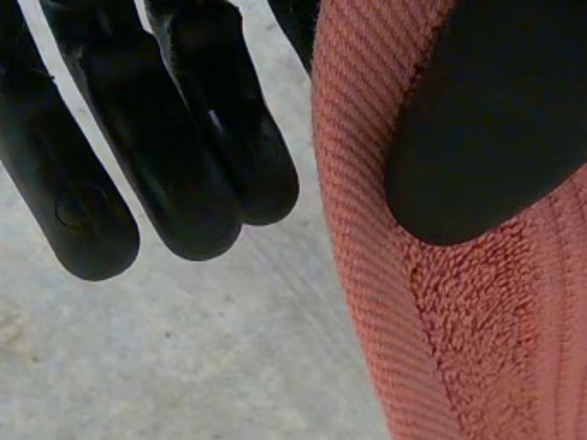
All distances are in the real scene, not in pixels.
[INFO] point [276, 308] ↔ point [157, 406] distance: 151 millimeters
[INFO] point [62, 306] ↔ point [269, 363] distance: 206 millimeters
[INFO] point [288, 378] ↔ point [181, 397] distance: 106 millimeters
[INFO] depth of point [238, 354]: 656 millimeters
[INFO] point [269, 363] distance to camera: 661 millimeters
